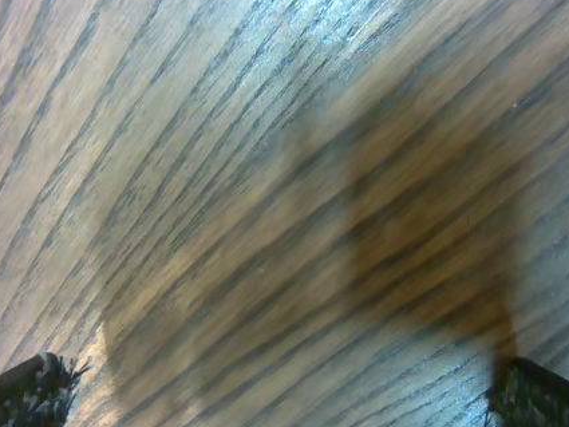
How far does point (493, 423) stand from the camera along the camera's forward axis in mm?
100

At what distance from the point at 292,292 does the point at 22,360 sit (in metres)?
0.085

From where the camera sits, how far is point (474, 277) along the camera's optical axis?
0.092 metres

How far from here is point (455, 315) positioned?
0.311ft

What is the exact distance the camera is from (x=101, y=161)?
0.103 metres

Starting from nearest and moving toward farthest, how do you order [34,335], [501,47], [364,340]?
[501,47] < [364,340] < [34,335]

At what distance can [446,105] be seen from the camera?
84 millimetres

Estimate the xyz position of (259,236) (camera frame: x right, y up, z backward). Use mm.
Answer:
(-6, -5, -100)

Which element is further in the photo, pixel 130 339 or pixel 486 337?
pixel 130 339

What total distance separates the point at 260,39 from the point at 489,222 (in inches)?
2.36

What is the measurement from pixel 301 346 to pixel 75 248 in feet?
0.204

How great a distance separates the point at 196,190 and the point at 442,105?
56 mm

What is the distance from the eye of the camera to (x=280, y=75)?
3.52 inches

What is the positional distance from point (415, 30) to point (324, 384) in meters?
0.082

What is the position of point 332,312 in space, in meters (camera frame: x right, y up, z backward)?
(0.011, -0.023, -0.101)

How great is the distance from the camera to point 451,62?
82 millimetres

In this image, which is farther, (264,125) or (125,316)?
(125,316)

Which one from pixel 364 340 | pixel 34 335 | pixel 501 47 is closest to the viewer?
pixel 501 47

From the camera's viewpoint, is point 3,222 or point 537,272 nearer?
point 537,272

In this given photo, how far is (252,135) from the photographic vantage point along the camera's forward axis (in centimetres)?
9.4

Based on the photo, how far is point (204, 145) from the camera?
97 millimetres

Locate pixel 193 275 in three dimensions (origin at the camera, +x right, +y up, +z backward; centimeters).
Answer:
(-2.2, -1.5, -10.6)

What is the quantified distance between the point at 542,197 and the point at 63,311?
119mm
